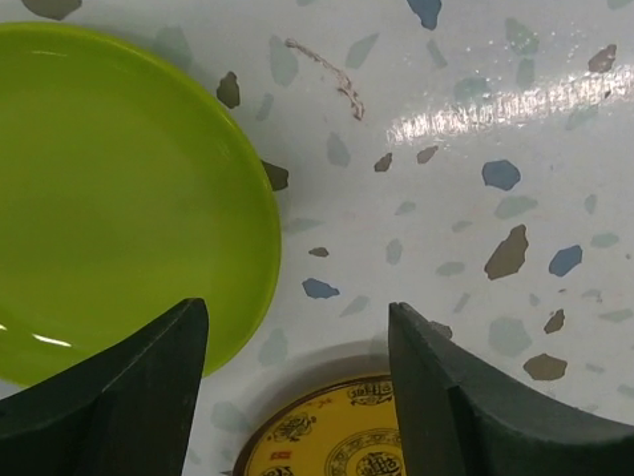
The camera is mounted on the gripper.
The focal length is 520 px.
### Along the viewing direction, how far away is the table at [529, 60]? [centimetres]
That's 18.0 cm.

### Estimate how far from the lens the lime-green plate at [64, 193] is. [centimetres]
The camera is 19.8 cm from the lime-green plate at [64, 193].

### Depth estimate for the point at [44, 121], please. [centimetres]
Approximately 18.5 cm.

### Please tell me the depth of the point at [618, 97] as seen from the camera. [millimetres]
It's 187 mm away.

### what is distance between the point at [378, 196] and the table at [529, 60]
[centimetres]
Approximately 7.3 cm.

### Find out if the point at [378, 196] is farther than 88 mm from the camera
yes

